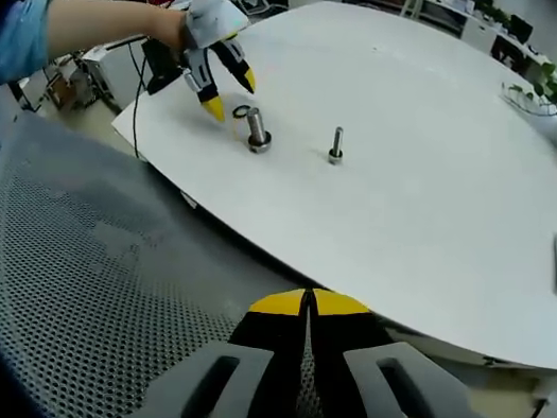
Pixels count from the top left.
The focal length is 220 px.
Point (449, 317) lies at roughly 18.5 cm from the camera.
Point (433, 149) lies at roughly 29.3 cm from the camera.
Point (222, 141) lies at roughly 35.0 cm from the camera.
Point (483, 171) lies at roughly 26.2 cm from the camera.
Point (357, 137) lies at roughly 32.0 cm from the camera.
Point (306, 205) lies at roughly 27.9 cm from the camera.
